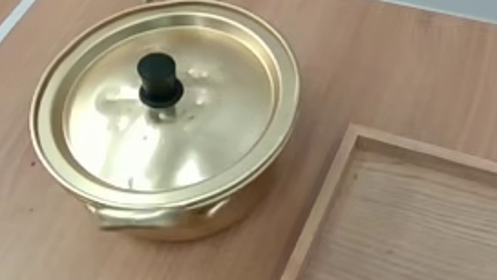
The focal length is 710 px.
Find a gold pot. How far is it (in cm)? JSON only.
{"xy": [165, 116], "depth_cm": 43.0}
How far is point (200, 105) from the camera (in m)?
0.43
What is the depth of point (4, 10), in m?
0.62
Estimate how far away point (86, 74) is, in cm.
47.0
